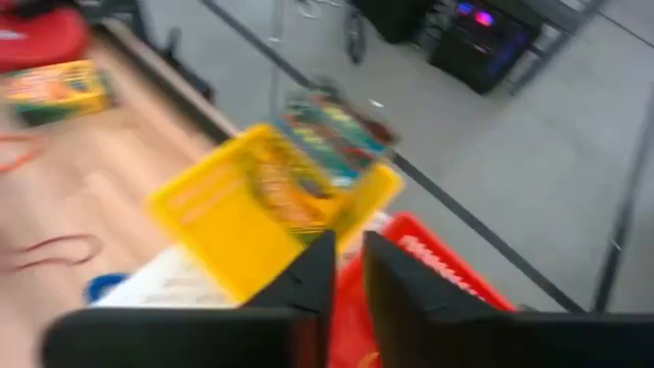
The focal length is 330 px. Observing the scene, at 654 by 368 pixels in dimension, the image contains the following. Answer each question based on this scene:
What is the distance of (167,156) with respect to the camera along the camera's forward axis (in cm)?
43.9

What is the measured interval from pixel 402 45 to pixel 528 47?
2.475 feet

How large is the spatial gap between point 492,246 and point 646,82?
266.2 cm

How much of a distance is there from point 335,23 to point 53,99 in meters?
2.071

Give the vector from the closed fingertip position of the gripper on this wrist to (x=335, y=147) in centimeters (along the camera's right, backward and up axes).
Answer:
(-0.3, -10.2, 4.3)

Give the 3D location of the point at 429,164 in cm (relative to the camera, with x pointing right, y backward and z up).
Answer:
(54.5, -170.6, 11.3)

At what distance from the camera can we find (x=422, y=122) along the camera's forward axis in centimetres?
186.9

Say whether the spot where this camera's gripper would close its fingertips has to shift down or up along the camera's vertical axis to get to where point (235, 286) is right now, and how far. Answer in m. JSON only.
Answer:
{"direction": "down", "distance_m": 0.056}

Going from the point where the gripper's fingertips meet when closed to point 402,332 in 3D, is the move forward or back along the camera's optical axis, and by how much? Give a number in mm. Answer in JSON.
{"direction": "back", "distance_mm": 40}

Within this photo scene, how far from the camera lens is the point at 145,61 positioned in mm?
494

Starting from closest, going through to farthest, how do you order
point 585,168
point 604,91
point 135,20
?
point 135,20 < point 585,168 < point 604,91

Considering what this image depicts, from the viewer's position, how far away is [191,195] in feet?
0.778

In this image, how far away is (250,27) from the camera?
1.952m

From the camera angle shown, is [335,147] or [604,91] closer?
[335,147]

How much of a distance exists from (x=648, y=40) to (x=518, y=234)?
10.201 feet

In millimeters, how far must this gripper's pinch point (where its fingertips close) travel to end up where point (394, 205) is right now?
1438

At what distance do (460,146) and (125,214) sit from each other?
1.774 meters

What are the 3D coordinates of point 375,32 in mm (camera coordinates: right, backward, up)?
(351, -2244, 1049)

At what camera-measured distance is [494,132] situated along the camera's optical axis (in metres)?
1.970

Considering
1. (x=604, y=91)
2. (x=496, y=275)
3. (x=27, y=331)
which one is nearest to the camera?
(x=27, y=331)

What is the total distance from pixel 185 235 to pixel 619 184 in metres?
2.605

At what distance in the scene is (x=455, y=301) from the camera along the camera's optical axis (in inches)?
2.43

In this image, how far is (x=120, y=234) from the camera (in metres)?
0.374

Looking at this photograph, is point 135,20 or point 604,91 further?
point 604,91

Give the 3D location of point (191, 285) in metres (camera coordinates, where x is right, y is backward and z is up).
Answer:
(-0.095, -0.237, -0.072)

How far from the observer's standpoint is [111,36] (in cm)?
50.7

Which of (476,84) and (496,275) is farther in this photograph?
(476,84)
